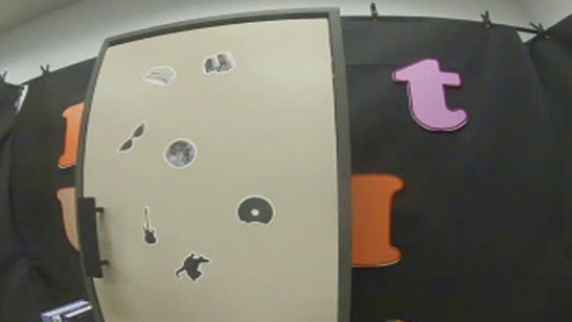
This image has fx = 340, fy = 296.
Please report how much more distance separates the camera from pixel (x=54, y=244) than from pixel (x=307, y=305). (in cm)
57.1 cm
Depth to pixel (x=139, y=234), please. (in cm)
38.9 cm
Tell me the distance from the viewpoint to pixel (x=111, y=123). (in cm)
41.4 cm
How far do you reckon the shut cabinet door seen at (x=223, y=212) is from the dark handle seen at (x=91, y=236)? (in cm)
18.2 cm
